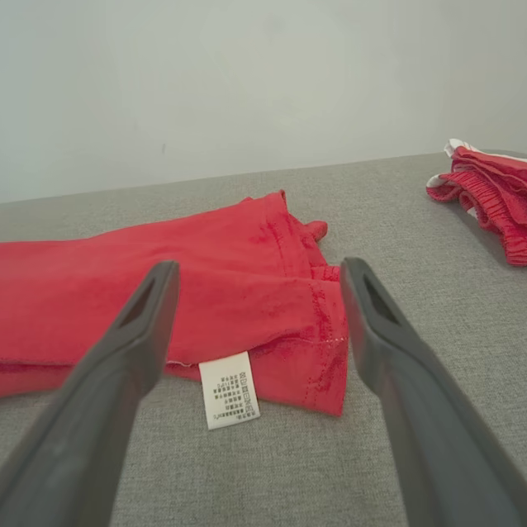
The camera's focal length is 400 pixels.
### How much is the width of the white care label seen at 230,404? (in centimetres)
About 2.6 cm.

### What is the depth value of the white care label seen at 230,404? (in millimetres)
About 201 mm.

